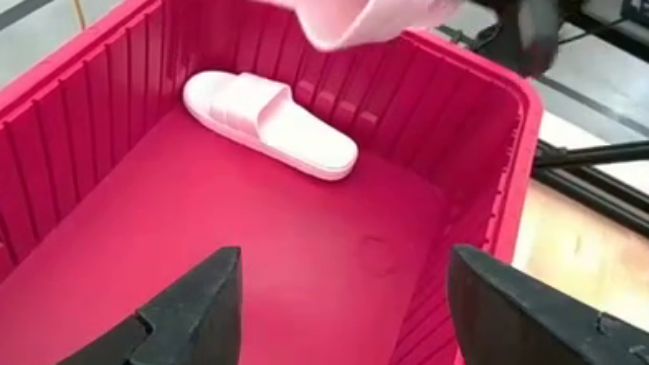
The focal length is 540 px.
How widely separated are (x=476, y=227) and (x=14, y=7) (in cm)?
204.6

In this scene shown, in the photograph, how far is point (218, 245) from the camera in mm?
592

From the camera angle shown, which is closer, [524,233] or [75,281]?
[75,281]

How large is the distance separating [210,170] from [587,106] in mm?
2409

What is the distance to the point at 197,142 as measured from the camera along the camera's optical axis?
26.27 inches

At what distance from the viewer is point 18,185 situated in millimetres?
456

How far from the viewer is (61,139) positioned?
1.597ft

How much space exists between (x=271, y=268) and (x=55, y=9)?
1.86 m

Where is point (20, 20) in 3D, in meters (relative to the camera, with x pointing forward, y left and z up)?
(1.894, 1.123, 0.598)

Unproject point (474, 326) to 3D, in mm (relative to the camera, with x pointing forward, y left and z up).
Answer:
(95, -26, -25)

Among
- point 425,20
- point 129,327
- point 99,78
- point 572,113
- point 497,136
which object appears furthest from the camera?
point 572,113

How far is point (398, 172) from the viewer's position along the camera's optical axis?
72.9 centimetres

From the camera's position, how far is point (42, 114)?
1.447 feet

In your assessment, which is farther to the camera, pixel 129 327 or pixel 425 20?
pixel 425 20

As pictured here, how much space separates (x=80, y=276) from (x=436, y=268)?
14.49 inches

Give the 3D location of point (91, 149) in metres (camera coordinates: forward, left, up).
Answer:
(0.546, 0.244, 0.035)

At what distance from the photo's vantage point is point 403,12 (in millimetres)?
372

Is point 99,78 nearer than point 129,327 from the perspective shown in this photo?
No

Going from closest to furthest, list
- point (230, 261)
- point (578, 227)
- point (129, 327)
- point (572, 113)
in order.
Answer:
point (129, 327)
point (230, 261)
point (578, 227)
point (572, 113)

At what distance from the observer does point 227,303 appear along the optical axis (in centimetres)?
8.4

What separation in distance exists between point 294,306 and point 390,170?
245mm

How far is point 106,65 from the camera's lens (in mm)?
504

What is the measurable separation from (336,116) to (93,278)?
14.33 inches
